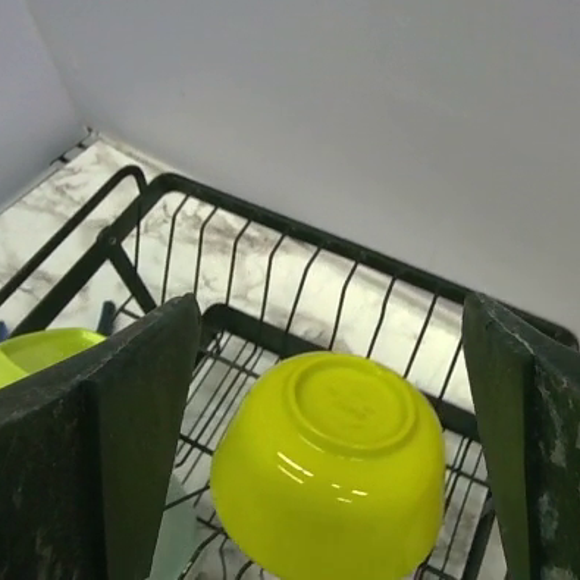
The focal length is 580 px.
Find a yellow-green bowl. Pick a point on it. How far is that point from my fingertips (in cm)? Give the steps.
Where the fingertips would meet: pixel (327, 307), depth ≈ 14.9 cm
Yellow-green bowl: pixel (326, 466), depth ≈ 22.6 cm
Ahead = object depth - fingertip depth = 22.6 - 14.9 = 7.7 cm
Right of the fingertips ≈ -0.3 cm
Down from the fingertips ≈ 7.3 cm
Distance = √(ahead² + right² + down²) = √(7.7² + (-0.3)² + 7.3²) = 10.6 cm
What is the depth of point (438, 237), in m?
0.532
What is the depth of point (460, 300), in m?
0.311
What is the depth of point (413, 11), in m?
0.384
